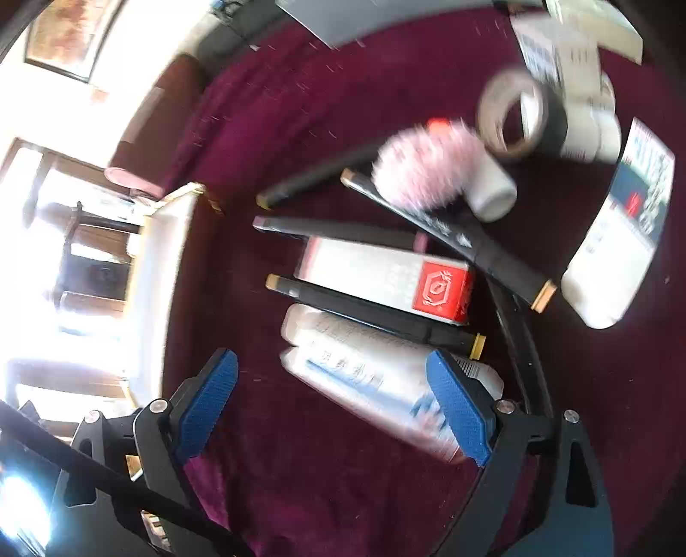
Is it the case that pixel <167, 229> lies farther from the camera than pixel <264, 364>?
[1] No
[2] Yes
Answer: [2] Yes
What's the z-distance of pixel <198, 211> from the camera?
[1] 52.6 cm
[2] 25.7 cm
[3] 6.2 cm
[4] 12.6 cm
Answer: [2] 25.7 cm
40 cm — is pixel <412, 67> closer than that to the camera?
[1] No
[2] Yes
Answer: [2] Yes
What's the distance from my viewpoint to pixel <266, 313>?
[1] 12.7 cm
[2] 21.3 cm
Answer: [2] 21.3 cm
From where this photo was taken, how far away is pixel <446, 328>?
[1] 24.7 cm
[2] 11.4 cm
Answer: [2] 11.4 cm
Compute the norm of the vector from pixel <446, 328> to pixel <177, 220>.
[1] 33.9 cm
[2] 10.5 cm
[3] 18.9 cm
[4] 60.8 cm
Answer: [1] 33.9 cm
Give me the range from the camera to pixel <177, 220>.
[1] 30.4 cm
[2] 14.3 cm
Answer: [1] 30.4 cm
